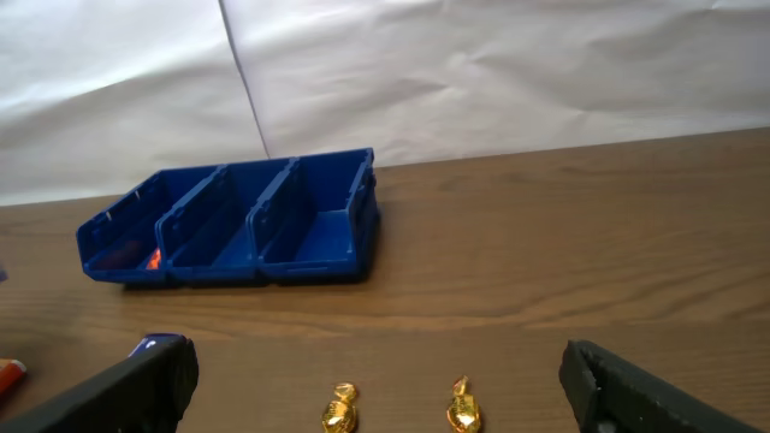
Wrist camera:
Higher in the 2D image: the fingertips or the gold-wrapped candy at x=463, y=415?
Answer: the fingertips
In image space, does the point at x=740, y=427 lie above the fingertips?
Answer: no
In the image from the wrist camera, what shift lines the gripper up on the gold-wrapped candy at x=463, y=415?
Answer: 1.9 in to the right / 5.7 in down
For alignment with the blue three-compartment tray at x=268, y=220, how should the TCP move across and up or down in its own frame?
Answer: 4.7 in to the left / 4.4 in down
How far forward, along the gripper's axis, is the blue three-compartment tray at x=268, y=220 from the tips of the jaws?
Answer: 10.6 in
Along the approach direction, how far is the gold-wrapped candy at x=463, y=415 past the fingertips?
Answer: 3.2 in
